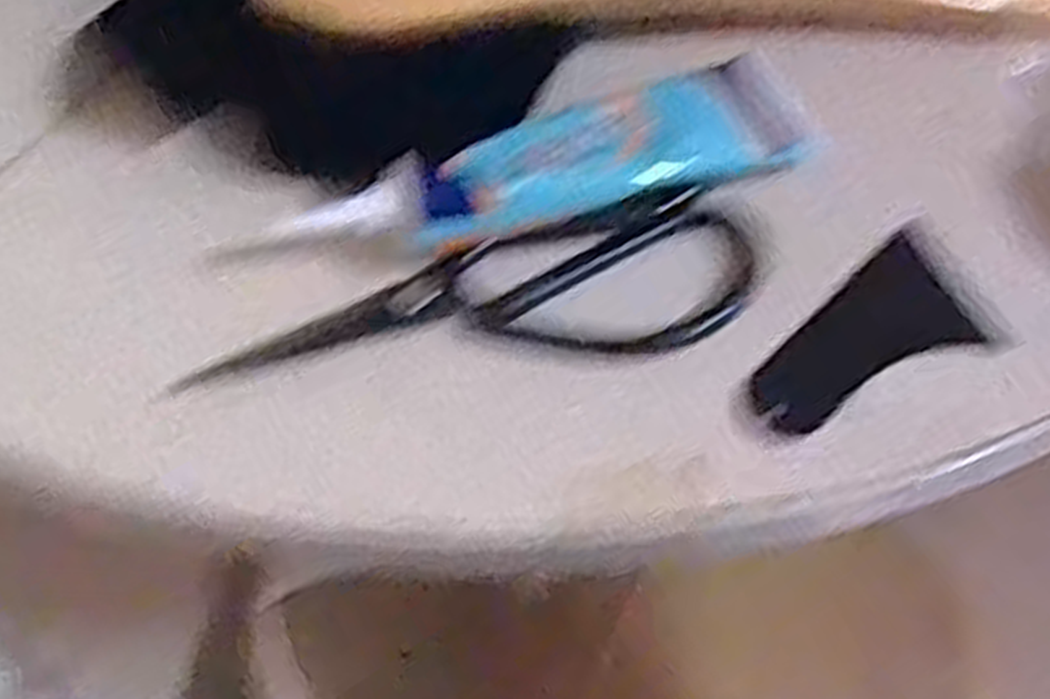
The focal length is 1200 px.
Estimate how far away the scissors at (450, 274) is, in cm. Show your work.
Edges: (172, 394), (752, 232)
True span across the view: about 19.7 cm
Span in pixels = sqrt((752 - 172)^2 + (394 - 232)^2) = 602 px
Depth = focal length * true span / span in pixels = 1200 * 19.7 / 602 = 39.3 cm
